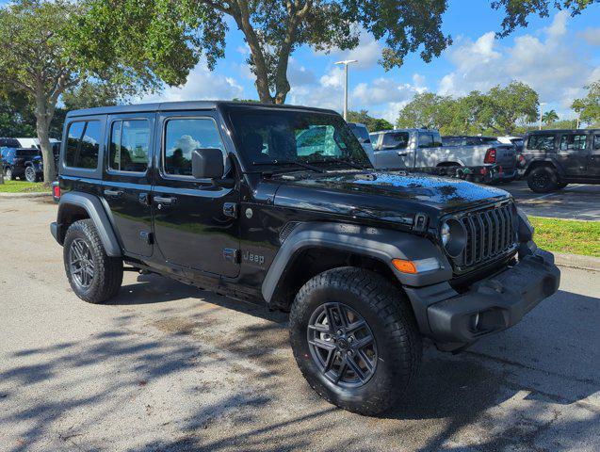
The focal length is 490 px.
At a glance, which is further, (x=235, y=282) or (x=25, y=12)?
(x=25, y=12)

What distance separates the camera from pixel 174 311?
15.6ft

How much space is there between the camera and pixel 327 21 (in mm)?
14195

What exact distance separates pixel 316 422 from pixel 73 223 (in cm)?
343

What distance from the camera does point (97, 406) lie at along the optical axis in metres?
3.05

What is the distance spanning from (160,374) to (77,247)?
2169 mm

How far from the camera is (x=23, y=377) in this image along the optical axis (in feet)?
11.3

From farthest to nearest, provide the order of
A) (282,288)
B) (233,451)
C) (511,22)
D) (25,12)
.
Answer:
(25,12), (511,22), (282,288), (233,451)

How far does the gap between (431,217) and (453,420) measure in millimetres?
1201

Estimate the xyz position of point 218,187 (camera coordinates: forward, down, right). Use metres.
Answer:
(3.58, -0.28, -0.59)

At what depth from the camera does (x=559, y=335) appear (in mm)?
4074

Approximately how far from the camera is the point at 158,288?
553 cm

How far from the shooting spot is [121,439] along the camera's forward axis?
2713 millimetres

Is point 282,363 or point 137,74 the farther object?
point 137,74

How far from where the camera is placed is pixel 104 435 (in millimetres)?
2748

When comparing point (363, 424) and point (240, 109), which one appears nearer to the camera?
point (363, 424)

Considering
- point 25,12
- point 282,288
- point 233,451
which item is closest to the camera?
point 233,451

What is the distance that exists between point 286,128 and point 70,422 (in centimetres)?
251

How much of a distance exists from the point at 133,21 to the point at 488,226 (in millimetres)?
10312

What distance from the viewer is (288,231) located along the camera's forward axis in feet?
10.5

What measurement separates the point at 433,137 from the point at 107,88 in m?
14.2

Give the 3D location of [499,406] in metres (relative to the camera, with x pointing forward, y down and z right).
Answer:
(3.02, 1.11, 1.23)

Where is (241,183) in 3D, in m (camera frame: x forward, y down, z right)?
(3.44, -0.30, -0.41)
